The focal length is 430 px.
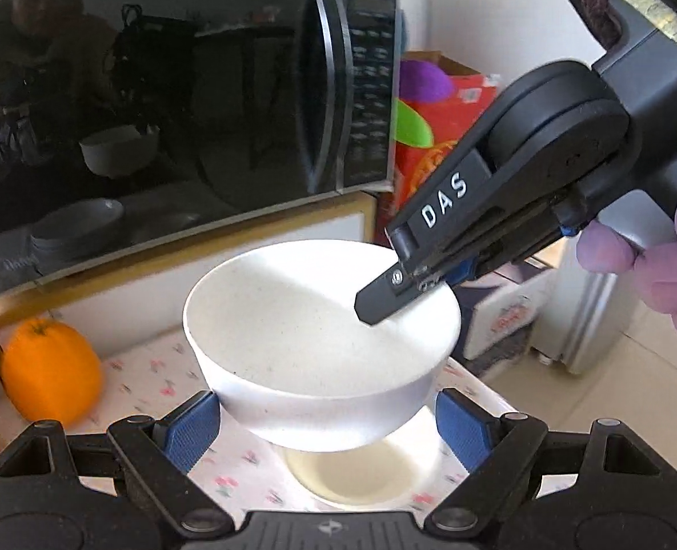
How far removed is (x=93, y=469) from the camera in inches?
3.14

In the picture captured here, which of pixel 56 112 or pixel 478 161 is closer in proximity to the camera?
pixel 478 161

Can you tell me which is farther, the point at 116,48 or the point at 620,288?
the point at 620,288

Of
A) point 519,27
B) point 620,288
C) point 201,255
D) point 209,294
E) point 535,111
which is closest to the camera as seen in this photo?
point 535,111

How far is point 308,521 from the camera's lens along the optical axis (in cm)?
5.8

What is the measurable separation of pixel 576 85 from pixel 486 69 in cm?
80.5

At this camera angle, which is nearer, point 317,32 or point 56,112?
point 56,112

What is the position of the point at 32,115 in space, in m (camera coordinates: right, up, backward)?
(-0.230, 0.124, -0.243)

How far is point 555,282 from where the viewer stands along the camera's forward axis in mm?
784

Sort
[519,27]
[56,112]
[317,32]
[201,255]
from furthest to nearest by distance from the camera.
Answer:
[519,27], [201,255], [317,32], [56,112]

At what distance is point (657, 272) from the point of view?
0.105 meters

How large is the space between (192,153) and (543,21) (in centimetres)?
67.3

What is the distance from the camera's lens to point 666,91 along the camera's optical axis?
75 millimetres

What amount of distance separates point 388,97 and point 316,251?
0.308 m

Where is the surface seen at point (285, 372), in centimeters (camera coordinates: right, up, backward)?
(-2.2, -4.0, -17.3)

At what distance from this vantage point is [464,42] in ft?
2.506

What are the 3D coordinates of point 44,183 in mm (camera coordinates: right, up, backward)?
(-232, 76, -272)

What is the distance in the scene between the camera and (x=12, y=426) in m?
0.287

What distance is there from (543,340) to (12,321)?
93.0 cm

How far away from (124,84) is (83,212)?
111 millimetres

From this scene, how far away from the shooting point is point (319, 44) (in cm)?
37.0

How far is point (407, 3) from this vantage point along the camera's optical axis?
2.507 ft

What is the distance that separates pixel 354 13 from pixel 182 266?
32.0 cm
